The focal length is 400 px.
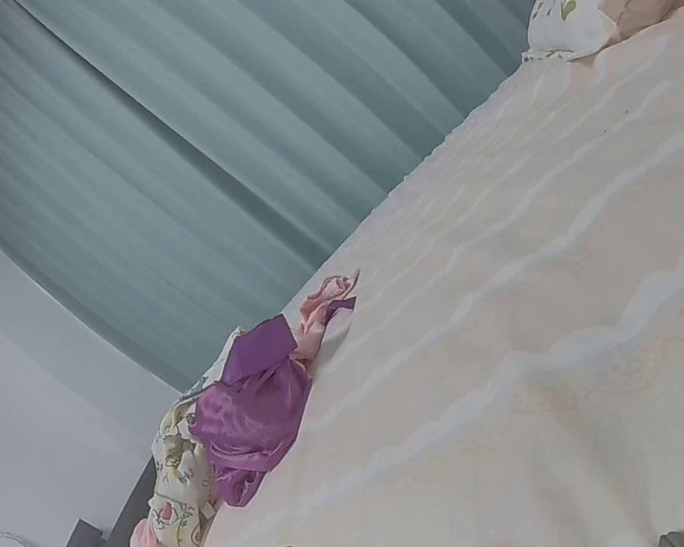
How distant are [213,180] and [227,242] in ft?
0.981

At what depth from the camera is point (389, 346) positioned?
279 mm

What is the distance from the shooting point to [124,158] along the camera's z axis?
74.44 inches

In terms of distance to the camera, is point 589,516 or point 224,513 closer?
point 589,516

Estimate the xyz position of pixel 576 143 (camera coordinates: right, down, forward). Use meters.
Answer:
(0.153, -0.097, 0.240)

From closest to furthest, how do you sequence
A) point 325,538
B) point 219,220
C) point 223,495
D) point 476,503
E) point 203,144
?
point 476,503, point 325,538, point 223,495, point 203,144, point 219,220

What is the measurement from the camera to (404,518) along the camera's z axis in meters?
0.134

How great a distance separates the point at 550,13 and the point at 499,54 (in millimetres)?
739

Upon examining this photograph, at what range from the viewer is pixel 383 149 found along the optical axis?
4.884 ft

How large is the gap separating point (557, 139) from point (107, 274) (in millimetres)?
2613

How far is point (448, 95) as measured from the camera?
1.314 metres

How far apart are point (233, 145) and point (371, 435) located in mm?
1661

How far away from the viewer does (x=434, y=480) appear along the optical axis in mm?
135

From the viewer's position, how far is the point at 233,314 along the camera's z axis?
220.2cm

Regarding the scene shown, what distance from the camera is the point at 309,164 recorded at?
161.8 cm

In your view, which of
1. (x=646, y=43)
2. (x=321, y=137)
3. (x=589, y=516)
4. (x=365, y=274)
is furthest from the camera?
(x=321, y=137)

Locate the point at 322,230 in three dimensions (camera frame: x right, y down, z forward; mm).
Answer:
(-85, -181, 1757)

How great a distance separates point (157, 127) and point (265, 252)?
2.405ft

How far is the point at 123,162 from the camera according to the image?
74.86 inches

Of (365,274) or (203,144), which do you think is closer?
(365,274)

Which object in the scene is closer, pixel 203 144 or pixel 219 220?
pixel 203 144

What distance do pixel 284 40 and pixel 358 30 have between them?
0.893 feet

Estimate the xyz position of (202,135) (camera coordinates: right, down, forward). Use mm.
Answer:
(-596, -574, 1699)
